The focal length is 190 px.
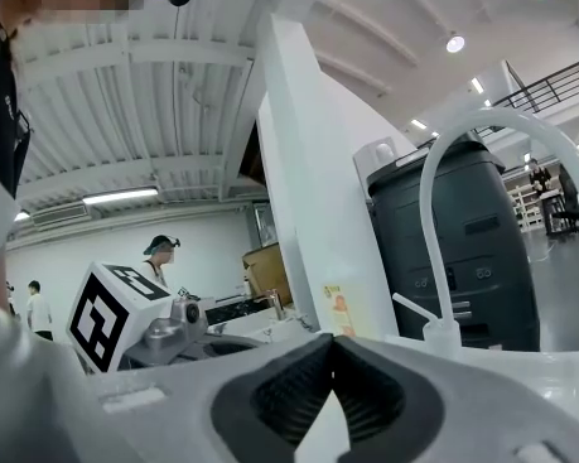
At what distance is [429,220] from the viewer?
0.21m

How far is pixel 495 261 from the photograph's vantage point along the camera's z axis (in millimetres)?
393

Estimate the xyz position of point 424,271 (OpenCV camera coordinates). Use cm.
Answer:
(50.4, 15.2, 59.5)

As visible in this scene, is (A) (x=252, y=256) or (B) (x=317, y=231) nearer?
(B) (x=317, y=231)

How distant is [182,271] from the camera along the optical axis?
11.270ft

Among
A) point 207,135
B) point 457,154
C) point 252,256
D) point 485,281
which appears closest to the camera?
point 485,281

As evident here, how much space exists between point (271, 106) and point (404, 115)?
17.153 feet

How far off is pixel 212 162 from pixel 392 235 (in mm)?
2954

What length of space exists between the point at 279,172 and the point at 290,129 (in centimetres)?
102.9

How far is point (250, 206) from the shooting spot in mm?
2705

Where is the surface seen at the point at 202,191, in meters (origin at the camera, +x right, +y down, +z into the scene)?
(-1.720, -0.789, 3.695)

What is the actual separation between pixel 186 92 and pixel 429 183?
2406mm

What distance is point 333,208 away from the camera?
68.6 centimetres

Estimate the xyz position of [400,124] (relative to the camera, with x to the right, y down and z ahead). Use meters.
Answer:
(2.930, -3.046, 4.319)

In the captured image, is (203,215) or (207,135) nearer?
(207,135)

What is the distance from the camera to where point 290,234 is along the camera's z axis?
5.502ft

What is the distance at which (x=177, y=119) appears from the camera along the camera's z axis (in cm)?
200.5

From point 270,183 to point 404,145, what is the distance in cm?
241.5

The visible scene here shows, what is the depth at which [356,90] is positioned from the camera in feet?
11.99

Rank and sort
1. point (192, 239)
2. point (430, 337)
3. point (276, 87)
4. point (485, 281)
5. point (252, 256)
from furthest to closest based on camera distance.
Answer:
point (192, 239)
point (252, 256)
point (276, 87)
point (485, 281)
point (430, 337)

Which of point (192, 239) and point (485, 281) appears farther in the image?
point (192, 239)

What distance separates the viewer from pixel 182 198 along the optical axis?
3.78 meters

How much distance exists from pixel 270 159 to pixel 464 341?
6.299 feet
